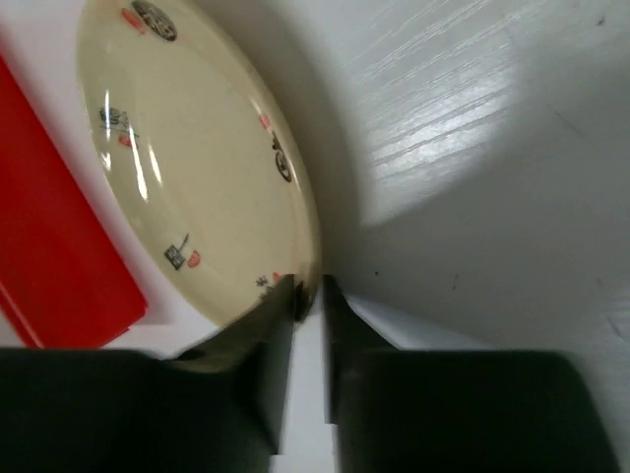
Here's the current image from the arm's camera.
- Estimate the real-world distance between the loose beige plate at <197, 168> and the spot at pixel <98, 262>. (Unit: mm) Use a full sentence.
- The distance of the loose beige plate at <197, 168> from the spot at pixel <98, 262> is about 195 mm.
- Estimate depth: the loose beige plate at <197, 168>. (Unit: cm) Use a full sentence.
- From where the picture was taken, the loose beige plate at <197, 168> is about 16.7 cm away.
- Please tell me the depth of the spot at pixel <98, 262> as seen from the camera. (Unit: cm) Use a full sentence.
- The range from the camera to the spot at pixel <98, 262> is 30.7 cm.
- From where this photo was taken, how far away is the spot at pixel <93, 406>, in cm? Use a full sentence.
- The distance from the camera to the spot at pixel <93, 406> is 3.1 cm.
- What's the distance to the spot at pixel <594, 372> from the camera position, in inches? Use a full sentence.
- In this image, the depth of the spot at pixel <594, 372> is roughly 3.8 in.
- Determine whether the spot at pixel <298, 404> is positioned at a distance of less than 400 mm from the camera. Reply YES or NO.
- YES
